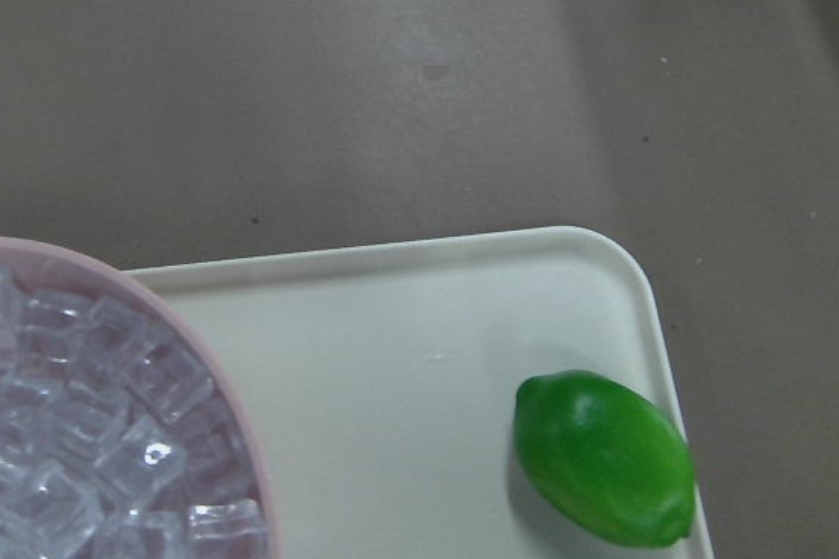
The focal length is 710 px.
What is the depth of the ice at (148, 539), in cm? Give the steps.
True span ~ 2.8 cm
Edges: (95, 539), (184, 539)
Apparent span = 184 - 95 = 89 px
Distance from the camera = focal length * true span / apparent span = 710 * 2.8 / 89 = 22.3 cm
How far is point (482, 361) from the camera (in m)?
0.299
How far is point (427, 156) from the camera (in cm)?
33.3
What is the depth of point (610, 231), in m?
0.317
